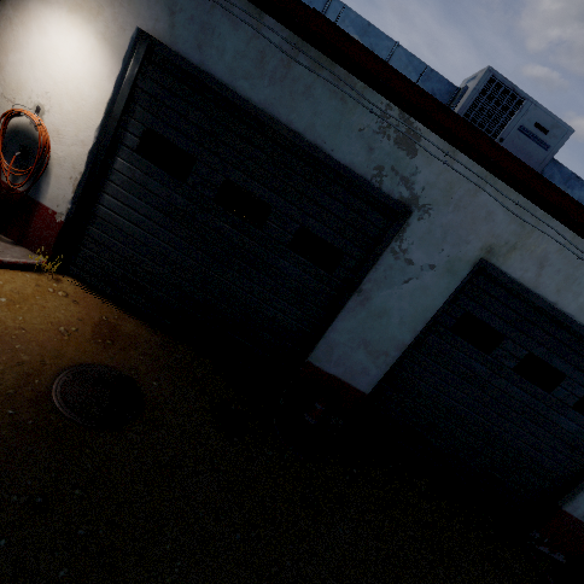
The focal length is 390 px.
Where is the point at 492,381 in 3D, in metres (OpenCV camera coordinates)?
(2.84, 1.27, 5.32)

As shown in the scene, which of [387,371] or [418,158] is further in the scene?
[387,371]

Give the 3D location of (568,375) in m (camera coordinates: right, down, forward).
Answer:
(3.82, 1.16, 5.17)

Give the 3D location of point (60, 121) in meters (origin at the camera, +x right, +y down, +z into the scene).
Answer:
(-2.67, -1.97, 4.61)

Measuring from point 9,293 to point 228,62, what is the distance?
3611 mm

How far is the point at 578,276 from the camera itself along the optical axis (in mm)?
4560

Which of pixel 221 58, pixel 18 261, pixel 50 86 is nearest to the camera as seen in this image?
pixel 221 58

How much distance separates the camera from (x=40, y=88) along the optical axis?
4518mm

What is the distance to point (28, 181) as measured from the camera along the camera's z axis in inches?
193

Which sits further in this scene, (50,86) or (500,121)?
(500,121)

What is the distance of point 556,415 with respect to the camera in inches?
212

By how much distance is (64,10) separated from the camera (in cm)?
423

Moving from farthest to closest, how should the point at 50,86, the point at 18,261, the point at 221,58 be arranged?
the point at 18,261
the point at 50,86
the point at 221,58

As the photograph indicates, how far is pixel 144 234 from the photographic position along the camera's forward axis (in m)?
5.14

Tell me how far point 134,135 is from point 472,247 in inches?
168

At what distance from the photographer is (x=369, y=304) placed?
16.3ft

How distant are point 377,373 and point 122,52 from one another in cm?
488

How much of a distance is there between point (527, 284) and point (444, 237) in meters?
1.21

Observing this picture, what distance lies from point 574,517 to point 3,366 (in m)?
7.91

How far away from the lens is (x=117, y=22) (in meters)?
4.21

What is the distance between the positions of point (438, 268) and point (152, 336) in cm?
388

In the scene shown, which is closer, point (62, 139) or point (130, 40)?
point (130, 40)

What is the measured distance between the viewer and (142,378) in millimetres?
4633
